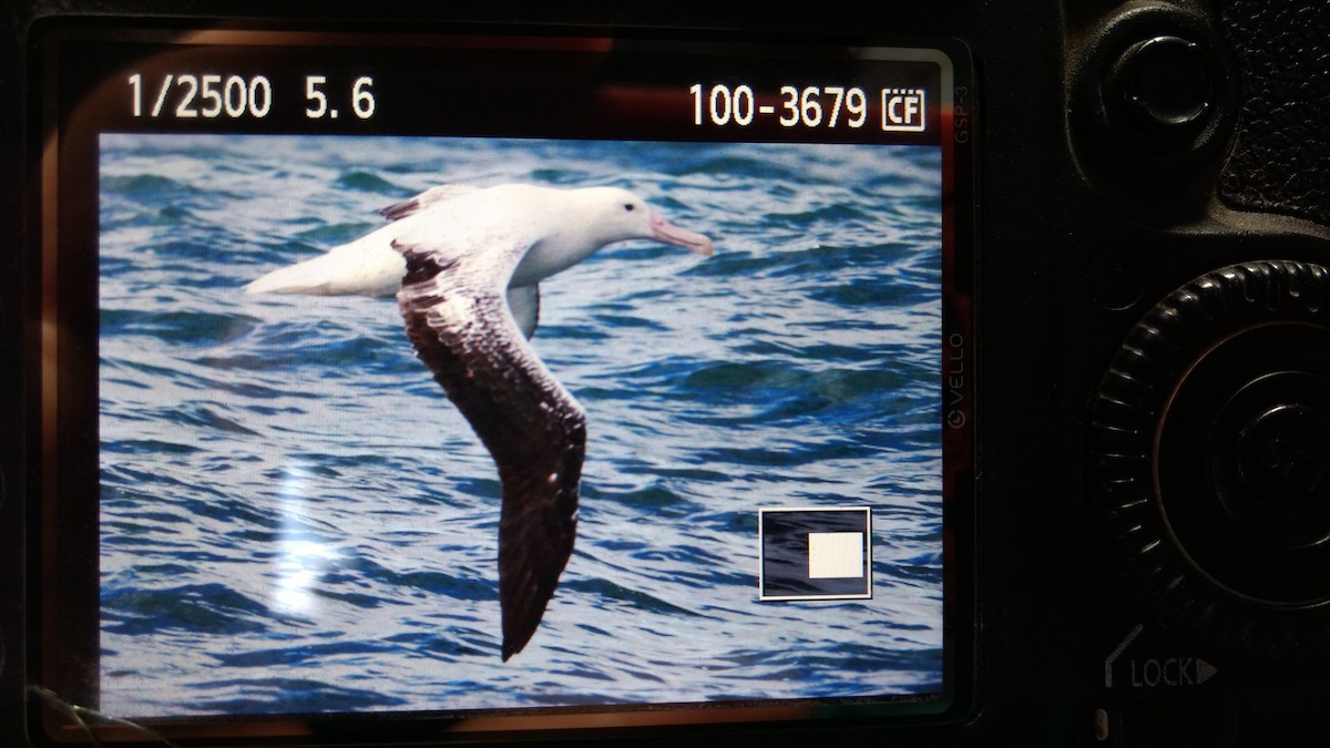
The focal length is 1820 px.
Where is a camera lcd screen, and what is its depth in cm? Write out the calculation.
Location: (499, 381)
Endpoints: (47, 388), (964, 368)
Size in pixels = sqrt((964 - 47)^2 + (388 - 368)^2) = 917 px
True size ≈ 6.7 cm
Depth = focal length * true size / size in pixels = 1820 * 6.7 / 917 = 13.3 cm
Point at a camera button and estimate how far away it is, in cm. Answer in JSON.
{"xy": [1164, 90], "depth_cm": 13.6}
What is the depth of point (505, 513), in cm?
13.3
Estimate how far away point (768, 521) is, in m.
0.135
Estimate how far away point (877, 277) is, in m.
0.136
